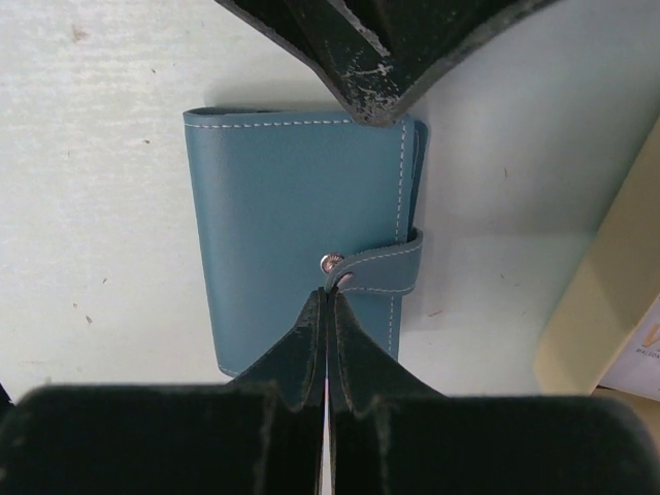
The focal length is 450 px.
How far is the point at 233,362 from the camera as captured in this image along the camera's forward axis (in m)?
0.186

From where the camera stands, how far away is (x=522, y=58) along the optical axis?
0.461 feet

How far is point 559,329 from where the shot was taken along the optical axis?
187 millimetres

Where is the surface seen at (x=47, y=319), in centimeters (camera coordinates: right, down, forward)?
(-12.4, 3.1, 19.4)

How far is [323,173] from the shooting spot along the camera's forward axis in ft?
0.480

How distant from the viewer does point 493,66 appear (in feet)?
0.466

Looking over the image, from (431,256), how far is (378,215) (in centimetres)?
4.1

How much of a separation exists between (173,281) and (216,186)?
59 mm

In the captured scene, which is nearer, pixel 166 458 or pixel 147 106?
pixel 166 458

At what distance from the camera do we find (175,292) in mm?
189

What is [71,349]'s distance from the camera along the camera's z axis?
8.07 inches

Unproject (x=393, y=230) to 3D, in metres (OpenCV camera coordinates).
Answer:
(0.022, -0.006, 0.157)

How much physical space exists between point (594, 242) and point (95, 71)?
18.7cm

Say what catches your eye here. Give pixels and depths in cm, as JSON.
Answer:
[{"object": "beige oval tray", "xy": [649, 227], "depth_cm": 14.5}, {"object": "card holder", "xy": [288, 196], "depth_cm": 14.9}]

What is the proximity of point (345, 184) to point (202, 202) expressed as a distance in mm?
49

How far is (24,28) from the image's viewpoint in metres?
0.131

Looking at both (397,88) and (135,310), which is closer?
(397,88)
